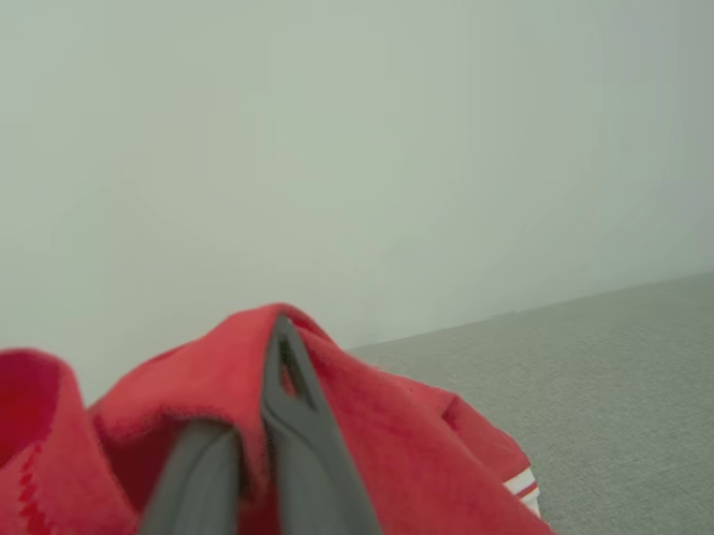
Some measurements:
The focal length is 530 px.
The photo places the pale wall located at x=198, y=99 at a depth of 67.8 centimetres.
Looking at the point at x=496, y=25 and the point at x=510, y=379, the camera sits closer to the point at x=510, y=379.
From the viewpoint of this photo, the point at x=683, y=21 is 80.0 centimetres away.
The point at x=156, y=86 sits 65.4 centimetres from the camera.
From the viewpoint of this photo, the point at x=562, y=371 is 45.8 centimetres away.
Between the point at x=494, y=12 and the point at x=101, y=84, the one that comes first in depth is the point at x=101, y=84.
The vector from the point at x=101, y=84 to the pale wall located at x=198, y=99 has a length of 12.4 centimetres.
